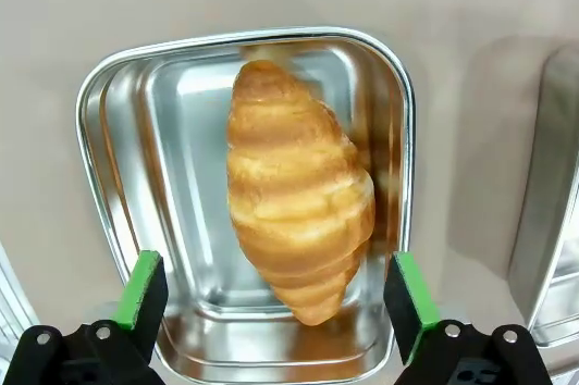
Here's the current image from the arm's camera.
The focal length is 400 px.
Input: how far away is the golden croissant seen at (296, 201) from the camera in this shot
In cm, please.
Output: about 16.2cm
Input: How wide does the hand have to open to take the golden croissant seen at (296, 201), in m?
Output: about 0.067m
